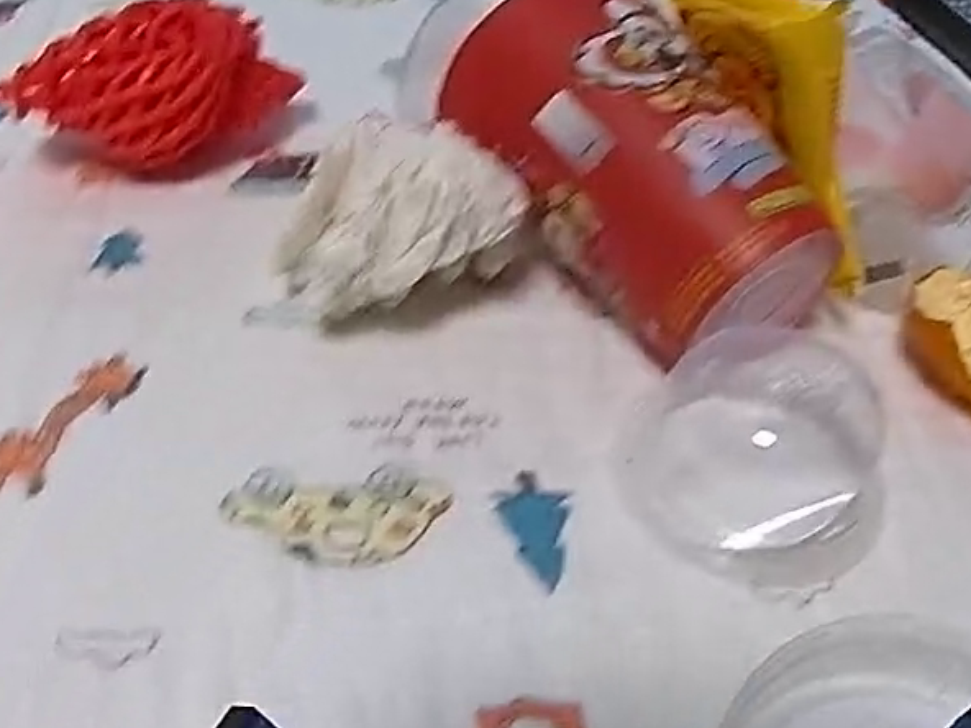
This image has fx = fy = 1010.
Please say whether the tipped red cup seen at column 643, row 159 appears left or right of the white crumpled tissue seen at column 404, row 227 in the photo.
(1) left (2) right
(2) right
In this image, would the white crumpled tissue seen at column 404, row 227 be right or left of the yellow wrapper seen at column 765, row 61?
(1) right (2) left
(2) left
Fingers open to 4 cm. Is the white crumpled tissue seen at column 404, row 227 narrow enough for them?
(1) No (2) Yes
(1) No
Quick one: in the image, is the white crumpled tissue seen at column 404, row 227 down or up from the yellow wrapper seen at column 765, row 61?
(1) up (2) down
(2) down
